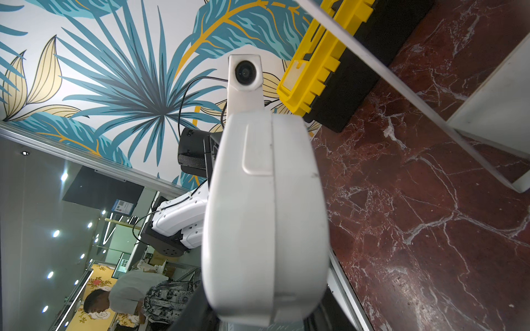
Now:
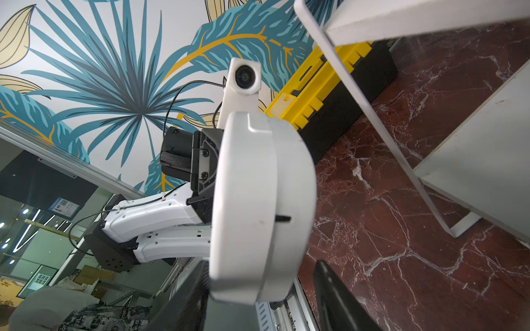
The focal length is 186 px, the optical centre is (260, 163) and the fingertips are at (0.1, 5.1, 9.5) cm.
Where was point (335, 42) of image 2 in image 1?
out of view
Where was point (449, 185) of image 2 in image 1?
[498, 132]
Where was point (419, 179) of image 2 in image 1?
[457, 132]
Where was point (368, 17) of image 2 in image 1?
out of view
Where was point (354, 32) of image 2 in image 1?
out of view
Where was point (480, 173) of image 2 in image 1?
out of view
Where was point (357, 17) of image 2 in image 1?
out of view
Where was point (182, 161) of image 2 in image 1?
[198, 163]
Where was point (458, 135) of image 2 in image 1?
[512, 63]
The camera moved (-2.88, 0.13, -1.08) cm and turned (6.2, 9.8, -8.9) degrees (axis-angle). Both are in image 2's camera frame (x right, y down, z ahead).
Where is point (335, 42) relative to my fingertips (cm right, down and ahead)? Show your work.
Match in image 1: out of view, so can't triangulate
Depth ≈ 11.5 cm
Right of the camera ≈ 4.7 cm
Down from the camera ≈ -7.0 cm
From the fingertips = (right, down, depth) - fingertips = (4.7, -7.0, 11.5) - (0.1, 5.1, 9.5) = (4.6, -12.1, 2.0) cm
Between the fingers? no
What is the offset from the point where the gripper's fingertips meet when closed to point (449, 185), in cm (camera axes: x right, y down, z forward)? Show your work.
Match in image 1: (498, 132)
Lens distortion: small
Corrected for the turn = (498, 132) rotated by (-6.2, -9.8, 8.9) degrees = (429, 184)
Shift in x = 429 - 449 = -20 px
Pixels from centre = 429 - 260 = 169 px
Depth = (focal length * move right - pixels from centre * move ahead) / shift = (186 * (-2.88) - 169 * (-1.08)) / (-20) = (-535.68 - (-182.52)) / (-20) = -353.16 / (-20) = 17.7 cm
Right of the camera = (x - centre x) * depth / focal length = (449 - 260) * 17.7 / 186 = 18.0 cm
Down from the camera = (y - centre y) * depth / focal length = (185 - 163) * 17.7 / 186 = 2.1 cm
From the fingertips = (right, down, depth) - fingertips = (18.0, 2.1, 17.7) - (0.1, 5.1, 9.5) = (17.9, -3.0, 8.2) cm
Between the fingers? no
